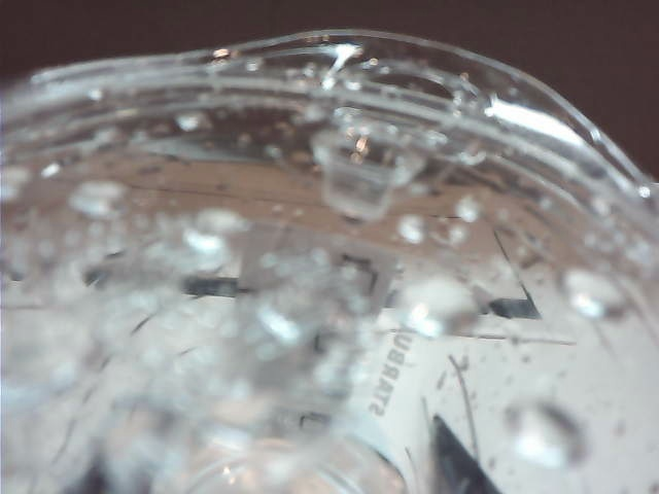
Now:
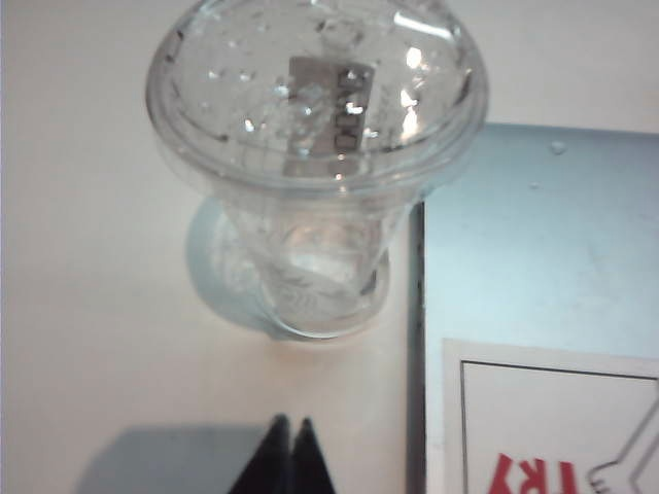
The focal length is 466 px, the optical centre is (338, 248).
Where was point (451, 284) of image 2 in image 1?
out of view
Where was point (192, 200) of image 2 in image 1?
out of view
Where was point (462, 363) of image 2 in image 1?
out of view
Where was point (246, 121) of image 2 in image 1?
moved
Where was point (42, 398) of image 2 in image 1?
out of view
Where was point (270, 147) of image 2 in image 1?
moved
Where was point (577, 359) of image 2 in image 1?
out of view
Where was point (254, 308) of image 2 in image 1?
out of view
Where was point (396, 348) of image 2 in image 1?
out of view
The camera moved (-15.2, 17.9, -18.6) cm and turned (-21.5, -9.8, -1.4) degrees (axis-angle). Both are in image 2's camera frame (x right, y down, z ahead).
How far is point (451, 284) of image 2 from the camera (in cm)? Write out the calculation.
Match in image 1: out of view, so can't triangulate
Estimated depth: about 20.7 cm
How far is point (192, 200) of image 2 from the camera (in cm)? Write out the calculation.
Match in image 1: out of view, so can't triangulate
Estimated depth: about 25.7 cm
